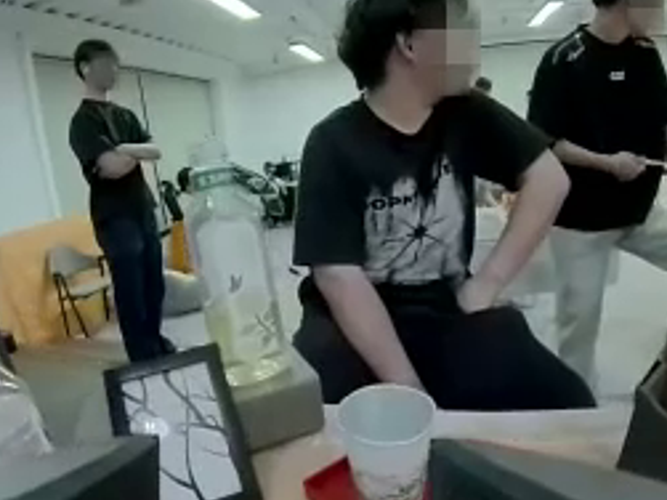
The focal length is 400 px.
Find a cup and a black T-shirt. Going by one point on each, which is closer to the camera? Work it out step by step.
Cup: pixel (381, 421), depth ≈ 30.0 cm
Black T-shirt: pixel (381, 200), depth ≈ 71.7 cm
Comparison: 30.0 < 71.7
Closer to the camera: cup
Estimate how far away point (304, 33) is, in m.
4.363
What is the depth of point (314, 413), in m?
0.378
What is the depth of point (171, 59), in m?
4.140
